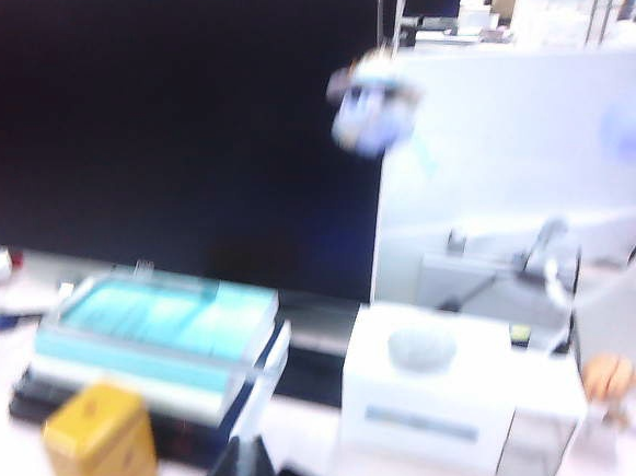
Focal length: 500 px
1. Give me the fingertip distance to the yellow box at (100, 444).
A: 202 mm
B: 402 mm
B
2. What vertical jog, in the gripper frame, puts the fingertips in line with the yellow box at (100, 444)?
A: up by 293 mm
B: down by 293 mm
B
